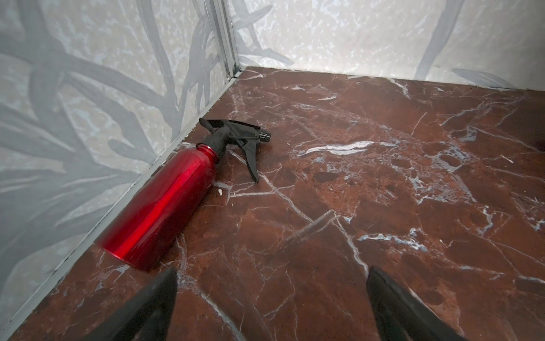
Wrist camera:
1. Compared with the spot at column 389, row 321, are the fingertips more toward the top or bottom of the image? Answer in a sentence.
The fingertips are nearer the top of the image than the spot at column 389, row 321.
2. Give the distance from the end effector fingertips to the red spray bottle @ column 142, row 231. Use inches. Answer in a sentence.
Distance from the claw tips to the red spray bottle @ column 142, row 231 is estimated at 4.7 inches.
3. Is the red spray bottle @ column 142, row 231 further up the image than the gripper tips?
Yes.
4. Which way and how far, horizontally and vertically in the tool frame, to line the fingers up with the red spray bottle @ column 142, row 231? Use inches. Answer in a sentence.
Aligning the claw with the red spray bottle @ column 142, row 231 in the gripper's frame takes 4.0 inches left and 0.9 inches down.
